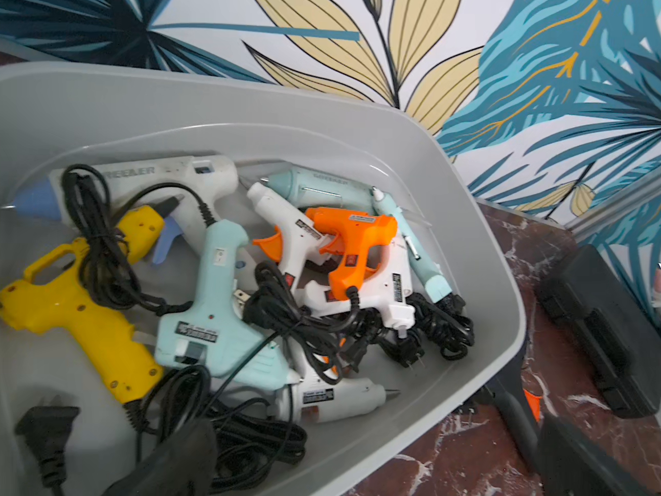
From this vantage point, how far off is the orange hot melt glue gun seen at x=361, y=231?
=> Around 0.337 m.
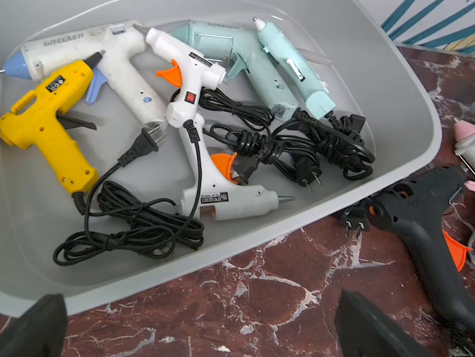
From this vantage point, how far off is the small mint gun seen at x=222, y=42?
=> Around 0.369 m.
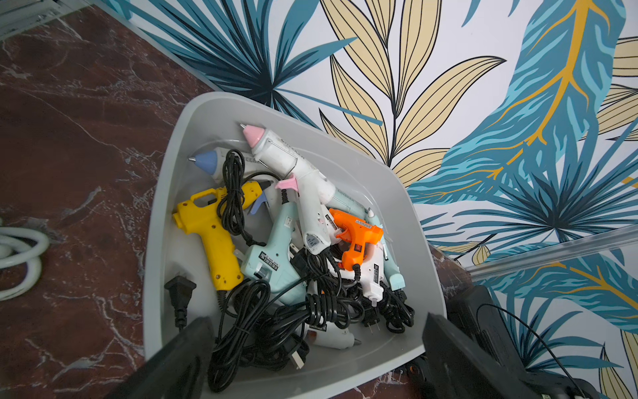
From this vantage point, how far off is the pink nozzle seen at x=253, y=132?
=> Around 0.304 m.
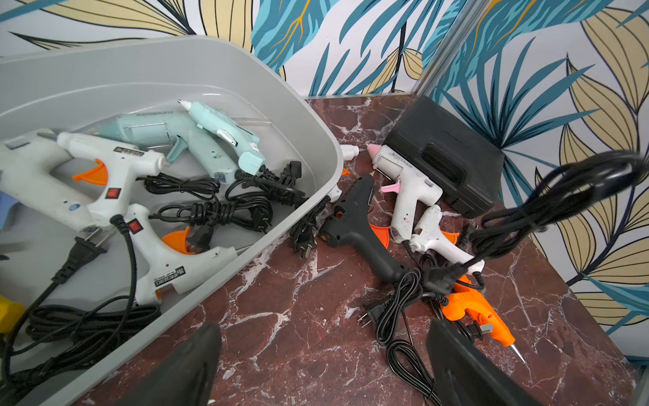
From this vantage point, how far off is the white hot melt glue gun seen at x=176, y=269?
=> Around 0.251 m.
